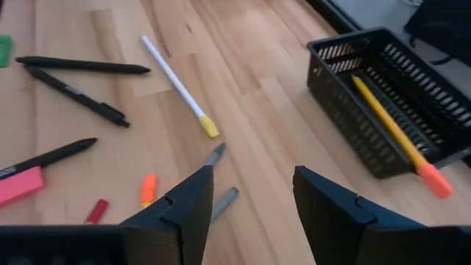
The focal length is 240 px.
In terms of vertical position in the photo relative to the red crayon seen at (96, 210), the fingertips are further up.
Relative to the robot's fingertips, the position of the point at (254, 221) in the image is lower.
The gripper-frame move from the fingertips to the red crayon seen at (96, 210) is 11.9 cm left, 6.6 cm down and 5.7 cm forward.
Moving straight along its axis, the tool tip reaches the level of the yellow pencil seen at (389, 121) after 10.7 cm.
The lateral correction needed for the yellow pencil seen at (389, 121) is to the right.
